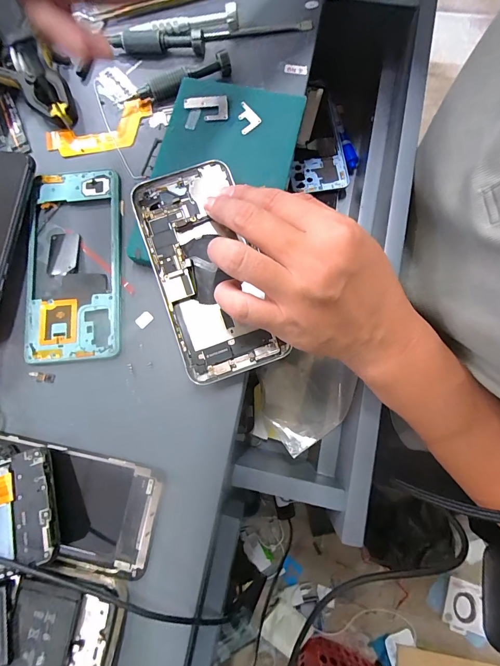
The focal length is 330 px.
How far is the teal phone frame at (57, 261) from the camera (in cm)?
26.9
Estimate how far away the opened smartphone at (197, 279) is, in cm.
24.6
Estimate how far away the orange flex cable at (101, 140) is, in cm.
29.0
